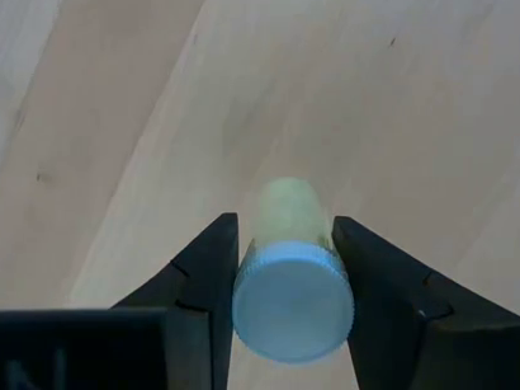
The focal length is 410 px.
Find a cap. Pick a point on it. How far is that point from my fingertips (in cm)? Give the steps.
Where the fingertips would meet: at (291, 236), depth ~ 11.0 cm
Cap: at (291, 305), depth ~ 8.2 cm
Ahead = object depth - fingertip depth = 8.2 - 11.0 = -2.8 cm
Right of the fingertips ~ -0.3 cm
Down from the fingertips ~ 0.9 cm
Total distance = sqrt(ahead**2 + right**2 + down**2) = sqrt((-2.8)**2 + (-0.3)**2 + 0.9**2) = 3.0 cm
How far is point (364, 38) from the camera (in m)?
0.152
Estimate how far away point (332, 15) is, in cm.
15.0
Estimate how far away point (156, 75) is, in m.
0.158
